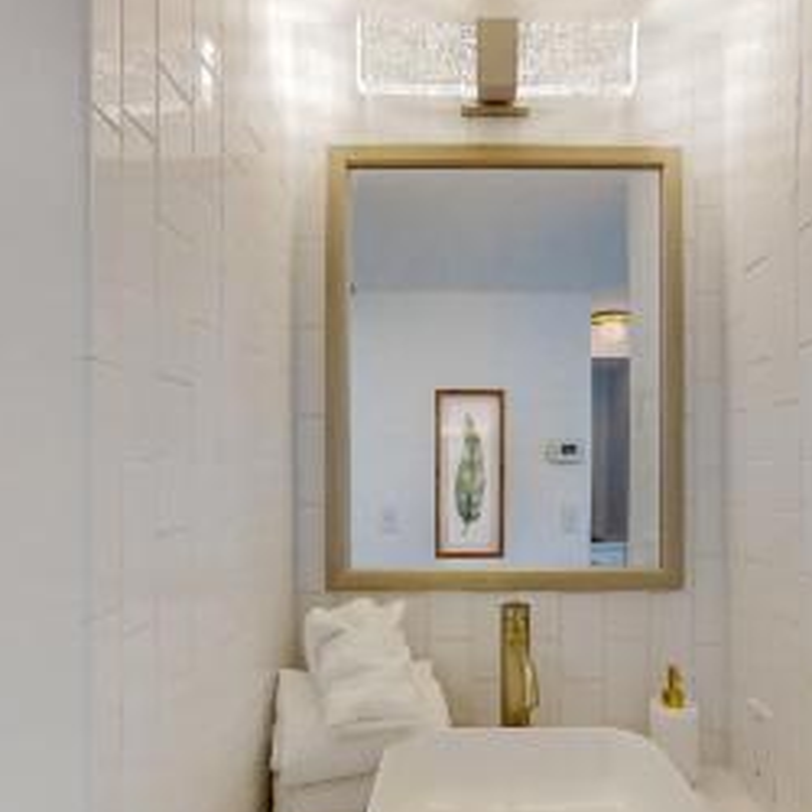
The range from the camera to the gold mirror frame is 1.46 metres.
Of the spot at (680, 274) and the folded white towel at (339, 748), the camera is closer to the folded white towel at (339, 748).
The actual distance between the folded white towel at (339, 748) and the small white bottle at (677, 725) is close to 0.49 metres.
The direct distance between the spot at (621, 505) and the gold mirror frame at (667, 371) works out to 0.22 metres.
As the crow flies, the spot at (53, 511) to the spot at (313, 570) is 0.70 metres.
